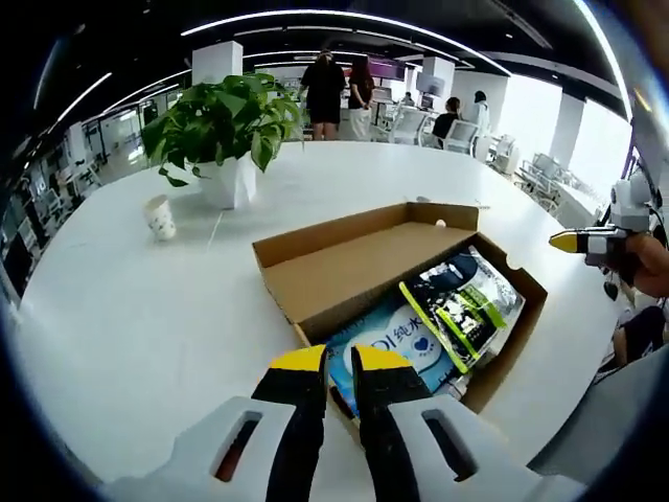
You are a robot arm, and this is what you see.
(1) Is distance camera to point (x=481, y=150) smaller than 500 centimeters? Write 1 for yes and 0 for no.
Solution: 1
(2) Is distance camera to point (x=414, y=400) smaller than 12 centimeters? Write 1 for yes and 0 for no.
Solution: 1
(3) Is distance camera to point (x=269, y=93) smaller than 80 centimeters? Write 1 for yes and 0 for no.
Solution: 1
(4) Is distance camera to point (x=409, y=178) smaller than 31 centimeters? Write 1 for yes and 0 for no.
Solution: 0
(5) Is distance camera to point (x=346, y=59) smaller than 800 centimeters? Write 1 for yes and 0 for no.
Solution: 1
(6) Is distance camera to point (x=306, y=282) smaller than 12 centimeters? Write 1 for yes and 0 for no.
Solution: 0
